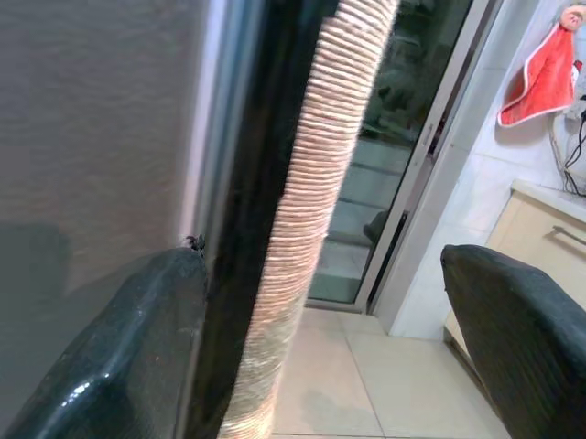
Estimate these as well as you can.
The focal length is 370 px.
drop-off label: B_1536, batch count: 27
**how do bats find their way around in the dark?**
many bats make high-pitched calls and listen for the echoes.

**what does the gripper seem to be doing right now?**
it seems to be reaching toward the dark upright edge with the rope-like wrapping, maybe to grab or open it.

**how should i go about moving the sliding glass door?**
slide it gently along its track

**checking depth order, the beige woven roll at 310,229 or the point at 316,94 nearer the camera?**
The point at 316,94, I think.

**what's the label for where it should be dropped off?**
B_1536

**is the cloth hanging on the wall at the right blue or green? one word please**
red

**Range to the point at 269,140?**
About 3.6 inches.

